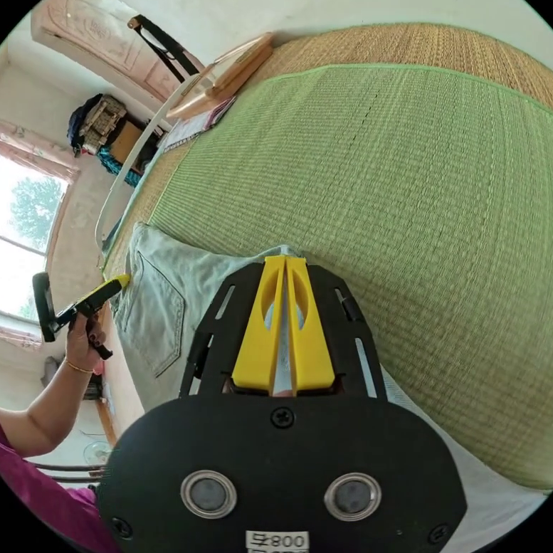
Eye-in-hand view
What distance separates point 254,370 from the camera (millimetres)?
Approximately 64 mm.
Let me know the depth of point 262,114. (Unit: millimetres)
Estimated at 310 mm.
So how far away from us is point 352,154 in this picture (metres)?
About 0.195 m.
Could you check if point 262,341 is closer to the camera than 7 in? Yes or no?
Yes.
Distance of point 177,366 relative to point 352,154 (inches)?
Close to 14.6 in.
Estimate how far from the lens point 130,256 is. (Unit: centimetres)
It's 36.3 cm away.
